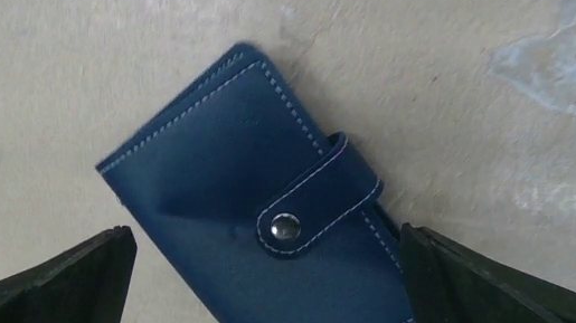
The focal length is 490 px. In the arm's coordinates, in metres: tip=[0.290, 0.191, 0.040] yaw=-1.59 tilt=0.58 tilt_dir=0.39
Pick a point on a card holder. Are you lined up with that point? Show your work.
Card holder: pixel (246, 190)
Where the gripper would land: (276, 205)
Gap right in the image ≈ -0.011 m
Gap up in the image ≈ 0.003 m
Image right, in the arm's axes = (cos(yaw), sin(yaw)) = (cos(-1.59), sin(-1.59)) = (-0.019, -1.000)
Image up, in the arm's axes = (-sin(yaw), cos(yaw)) = (1.000, -0.019)
Move = gap right × image right + gap up × image up = -0.011 × (-0.019, -1.000) + 0.003 × (1.000, -0.019) = (0.003, 0.011) m
Target = tip + move = (0.290, 0.191) + (0.003, 0.011) = (0.293, 0.202) m
Distance to move = √(0.003² + 0.011²) = 0.011 m
Lined up (within 0.02 m)? 0.011 < 0.02, so yes
